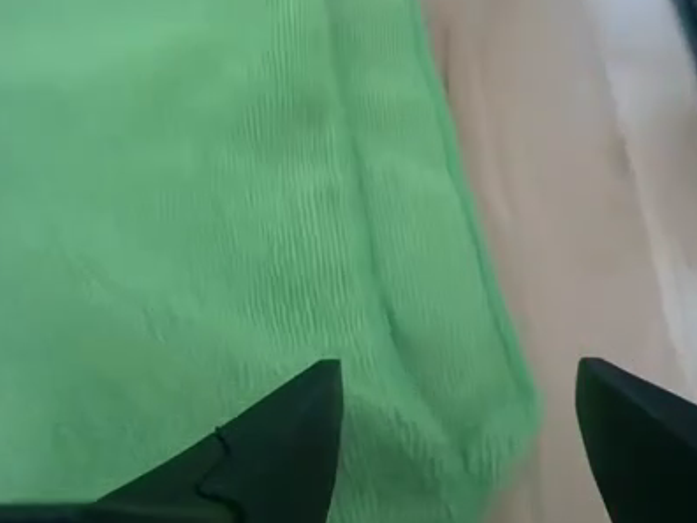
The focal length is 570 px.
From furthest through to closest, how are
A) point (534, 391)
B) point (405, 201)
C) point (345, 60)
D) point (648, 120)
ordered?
point (648, 120) > point (345, 60) > point (405, 201) > point (534, 391)

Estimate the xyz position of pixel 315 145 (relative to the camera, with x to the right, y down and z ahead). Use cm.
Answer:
(-0.9, -3.3, 16.4)

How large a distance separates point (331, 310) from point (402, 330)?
1.9cm

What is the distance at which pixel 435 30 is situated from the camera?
224 mm

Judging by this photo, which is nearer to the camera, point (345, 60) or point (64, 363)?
point (64, 363)

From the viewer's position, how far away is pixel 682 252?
178mm

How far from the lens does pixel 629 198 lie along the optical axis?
0.19m

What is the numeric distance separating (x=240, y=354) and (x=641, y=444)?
8.9cm

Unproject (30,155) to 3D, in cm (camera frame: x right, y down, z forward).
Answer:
(-8.5, -2.8, 16.3)

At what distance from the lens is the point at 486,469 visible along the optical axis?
129 mm

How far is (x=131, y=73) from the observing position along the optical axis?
0.18 m

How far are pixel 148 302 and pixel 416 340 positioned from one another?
6.5 centimetres

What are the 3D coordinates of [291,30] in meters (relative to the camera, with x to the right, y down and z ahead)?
(-0.017, -0.069, 0.176)

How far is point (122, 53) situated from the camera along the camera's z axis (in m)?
0.18

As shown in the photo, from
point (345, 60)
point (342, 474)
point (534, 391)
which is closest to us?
point (342, 474)

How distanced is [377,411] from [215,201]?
0.232 feet

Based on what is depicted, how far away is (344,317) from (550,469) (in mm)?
64

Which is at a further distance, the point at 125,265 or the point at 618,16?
the point at 618,16

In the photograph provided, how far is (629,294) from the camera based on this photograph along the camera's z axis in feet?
0.55

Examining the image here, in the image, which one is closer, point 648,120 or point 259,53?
point 259,53

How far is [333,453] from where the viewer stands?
0.09m

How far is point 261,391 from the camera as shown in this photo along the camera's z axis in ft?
0.43
